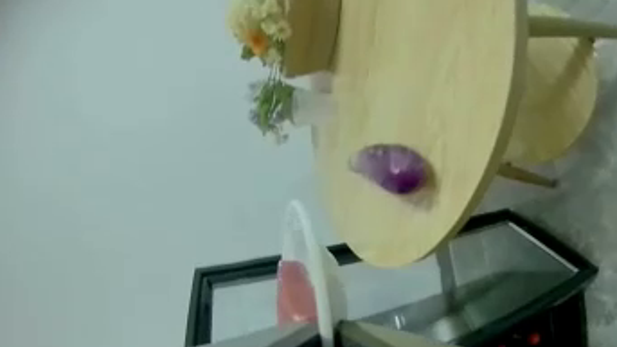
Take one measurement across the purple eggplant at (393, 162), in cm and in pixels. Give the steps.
Real size ≈ 4.2 cm
Edge pixels: (380, 186), (404, 146)
Size in pixels = √((404 − 380)² + (186 − 146)²) = 47 px
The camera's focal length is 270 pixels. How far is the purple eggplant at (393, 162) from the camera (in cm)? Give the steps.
Depth = focal length × real size ÷ size in pixels = 270 × 4.2 ÷ 47 = 24.1 cm
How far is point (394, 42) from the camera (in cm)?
28.0
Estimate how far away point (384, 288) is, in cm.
63.9
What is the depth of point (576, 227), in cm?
67.7
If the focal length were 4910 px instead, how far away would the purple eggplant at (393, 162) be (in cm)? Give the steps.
Depth = focal length × real size ÷ size in pixels = 4910 × 4.2 ÷ 47 = 438.8 cm
